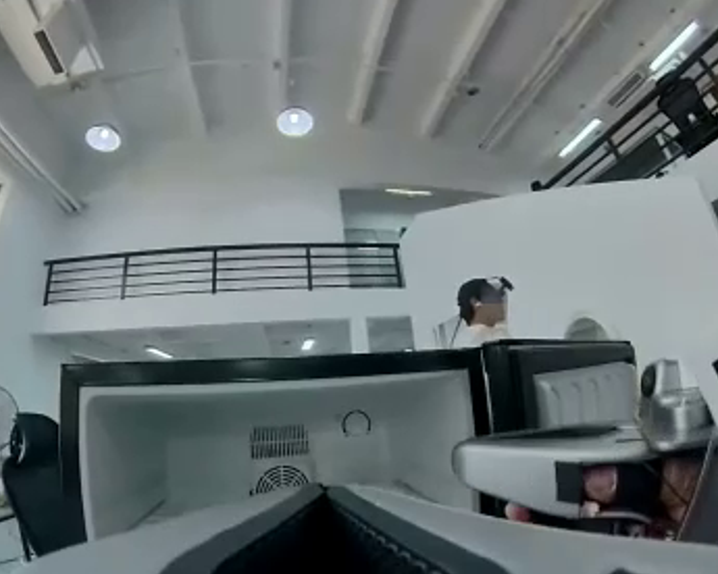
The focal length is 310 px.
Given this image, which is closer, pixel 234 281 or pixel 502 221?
pixel 502 221

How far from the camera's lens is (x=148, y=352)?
4215 millimetres

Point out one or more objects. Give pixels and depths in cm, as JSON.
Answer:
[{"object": "fridge", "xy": [273, 435], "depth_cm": 41.7}]

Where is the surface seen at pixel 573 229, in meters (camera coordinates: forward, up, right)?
(2.263, 0.488, 1.677)

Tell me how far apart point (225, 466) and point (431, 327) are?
3702 mm

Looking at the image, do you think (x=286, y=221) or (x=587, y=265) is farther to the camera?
(x=286, y=221)

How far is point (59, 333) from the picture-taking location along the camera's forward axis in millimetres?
3230

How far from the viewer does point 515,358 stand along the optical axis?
0.887ft

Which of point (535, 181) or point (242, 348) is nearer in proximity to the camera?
point (242, 348)

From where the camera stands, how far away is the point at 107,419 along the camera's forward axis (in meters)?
0.229

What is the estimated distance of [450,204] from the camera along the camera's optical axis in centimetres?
570.8

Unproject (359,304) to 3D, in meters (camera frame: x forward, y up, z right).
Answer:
(4.585, -0.255, 0.002)

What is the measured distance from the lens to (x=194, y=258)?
4.098m

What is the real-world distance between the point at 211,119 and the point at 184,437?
5.318 metres

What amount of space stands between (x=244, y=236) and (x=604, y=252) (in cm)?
419.1

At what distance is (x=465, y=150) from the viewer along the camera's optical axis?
5836 mm

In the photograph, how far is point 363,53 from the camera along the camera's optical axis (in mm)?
3936

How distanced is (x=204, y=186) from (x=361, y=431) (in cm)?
498.1
